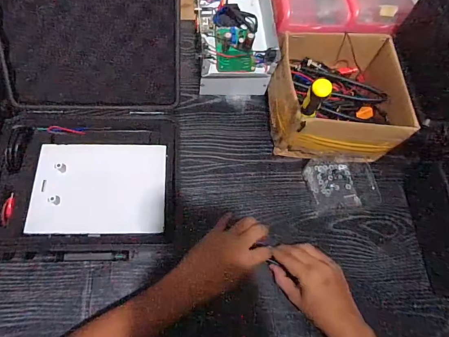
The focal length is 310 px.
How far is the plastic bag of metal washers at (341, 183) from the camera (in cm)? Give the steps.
Opposite edges: (306, 185), (377, 185)
True size ~ 13.4 cm
Size in pixels = 377 - 306 = 71 px
Depth = focal length * true size / size in pixels = 310 * 13.4 / 71 = 58.5 cm
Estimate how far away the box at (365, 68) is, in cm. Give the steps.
Opposite edges: (267, 103), (412, 104)
True size ~ 28.0 cm
Size in pixels = sqrt((412 - 267)**2 + (104 - 103)**2) = 145 px
Depth = focal length * true size / size in pixels = 310 * 28.0 / 145 = 59.9 cm
